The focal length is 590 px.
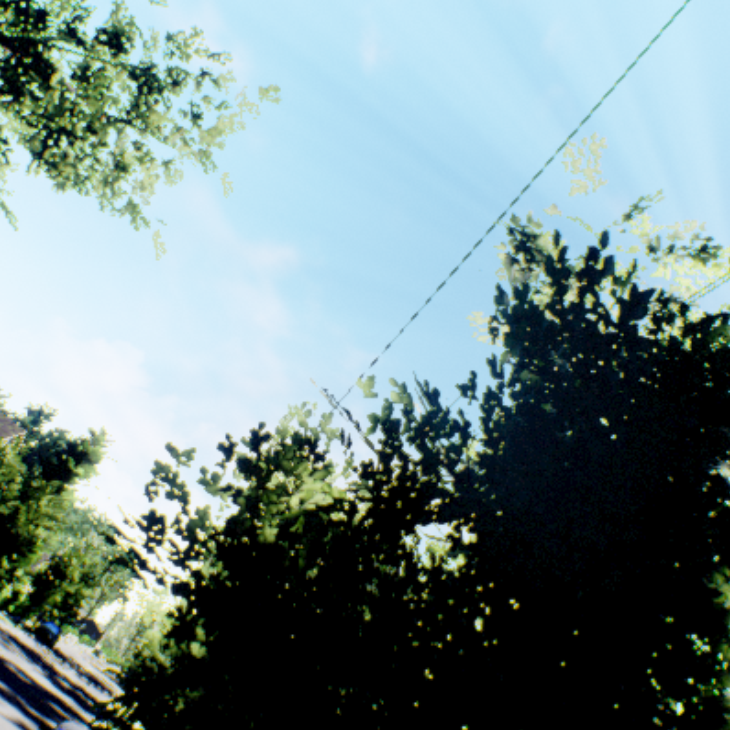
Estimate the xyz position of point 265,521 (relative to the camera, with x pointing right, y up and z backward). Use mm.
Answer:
(-528, -824, -3042)

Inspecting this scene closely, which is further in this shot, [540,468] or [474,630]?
[540,468]

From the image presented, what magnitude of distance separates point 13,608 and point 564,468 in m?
58.2

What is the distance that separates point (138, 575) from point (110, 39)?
60.4 ft

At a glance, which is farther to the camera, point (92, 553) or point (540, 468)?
point (92, 553)

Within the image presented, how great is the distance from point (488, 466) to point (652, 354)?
1.17 meters

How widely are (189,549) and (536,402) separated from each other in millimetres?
1889

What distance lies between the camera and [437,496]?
3.24 m

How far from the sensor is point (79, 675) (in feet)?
151

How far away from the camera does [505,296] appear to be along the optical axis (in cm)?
364

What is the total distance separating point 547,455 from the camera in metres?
3.07

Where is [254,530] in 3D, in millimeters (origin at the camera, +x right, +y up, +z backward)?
(-619, -920, -3207)

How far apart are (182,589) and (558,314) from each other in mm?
2317

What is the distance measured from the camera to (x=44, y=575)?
1721 inches

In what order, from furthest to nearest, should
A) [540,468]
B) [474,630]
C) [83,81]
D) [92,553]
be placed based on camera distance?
[92,553], [83,81], [540,468], [474,630]

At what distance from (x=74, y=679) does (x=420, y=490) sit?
156ft

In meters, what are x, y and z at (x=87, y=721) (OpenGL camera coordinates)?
(-12.90, -16.56, -26.24)

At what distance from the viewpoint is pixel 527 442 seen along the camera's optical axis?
10.9 ft

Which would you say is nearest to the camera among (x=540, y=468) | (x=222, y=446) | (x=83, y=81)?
(x=222, y=446)

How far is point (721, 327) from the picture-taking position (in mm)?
3633

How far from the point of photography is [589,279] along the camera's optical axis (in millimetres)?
3005

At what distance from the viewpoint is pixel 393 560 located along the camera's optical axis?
307 cm
